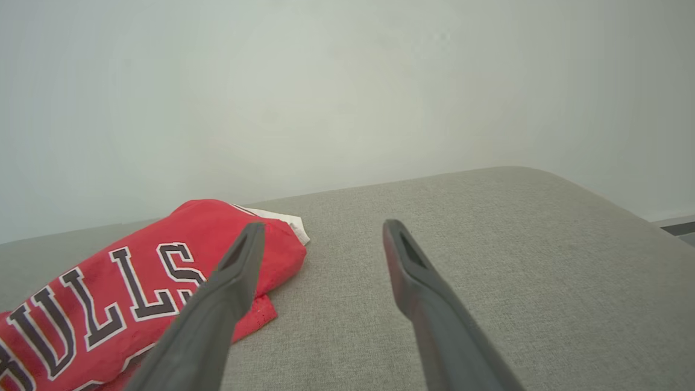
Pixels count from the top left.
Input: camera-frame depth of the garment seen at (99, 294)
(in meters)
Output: About 0.195 m
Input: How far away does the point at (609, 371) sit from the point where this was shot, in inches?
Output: About 6.8 in
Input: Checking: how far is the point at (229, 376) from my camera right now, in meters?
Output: About 0.195 m
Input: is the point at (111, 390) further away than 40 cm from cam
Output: No
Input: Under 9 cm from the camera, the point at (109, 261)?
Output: No
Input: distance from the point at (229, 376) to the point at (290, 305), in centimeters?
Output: About 7.2 cm
